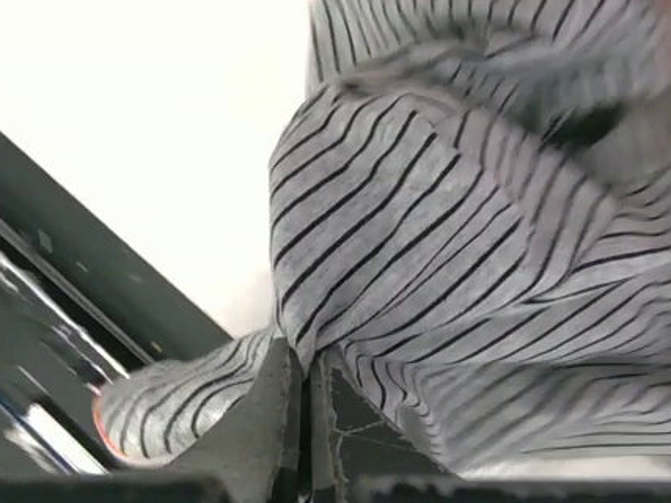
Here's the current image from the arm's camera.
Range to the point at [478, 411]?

The camera sees the point at [478, 411] at a depth of 200 mm.

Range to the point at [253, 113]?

The distance from the camera to the point at [253, 113] comes out to 267 mm.

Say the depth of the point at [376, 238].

As far as I can tell, the point at [376, 238] is 162 mm from the camera.

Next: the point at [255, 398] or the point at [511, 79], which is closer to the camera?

Of the point at [255, 398] and the point at [511, 79], the lower depth value goes to the point at [255, 398].

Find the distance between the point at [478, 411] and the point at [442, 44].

The distance from the point at [478, 411] to the point at [442, 44] is 108 mm.

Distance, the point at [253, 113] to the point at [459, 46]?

A string stretched from the point at [253, 113] to the point at [459, 46] would measure 96 mm.

